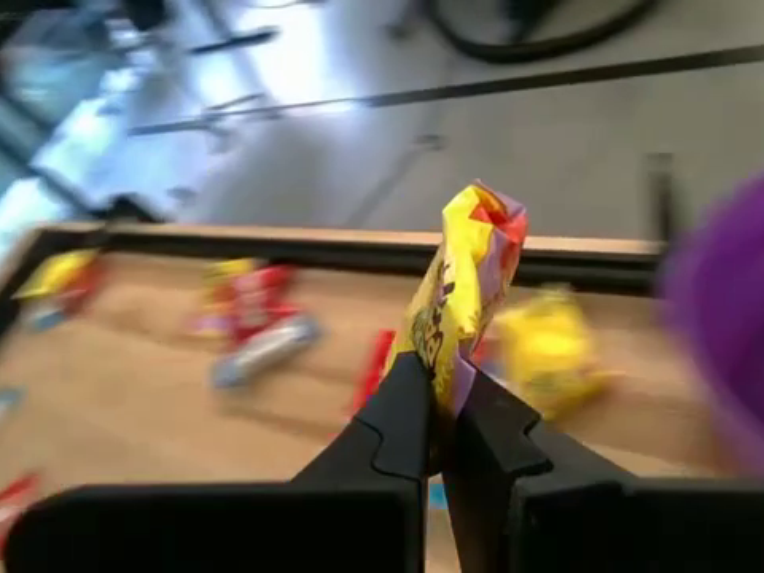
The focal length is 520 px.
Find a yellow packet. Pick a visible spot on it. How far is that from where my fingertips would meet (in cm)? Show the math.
Where the fingertips would meet: at (438, 375), depth ≈ 10.9 cm
Yellow packet: at (465, 284), depth ≈ 8.8 cm
Ahead = object depth - fingertip depth = 8.8 - 10.9 = -2.1 cm
Right of the fingertips ≈ 0.3 cm
Down from the fingertips ≈ -1.9 cm
Distance = √(ahead² + right² + down²) = √((-2.1)² + 0.3² + (-1.9)²) = 2.8 cm
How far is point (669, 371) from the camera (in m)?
0.292
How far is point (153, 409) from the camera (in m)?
0.453
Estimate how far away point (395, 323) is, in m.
0.393
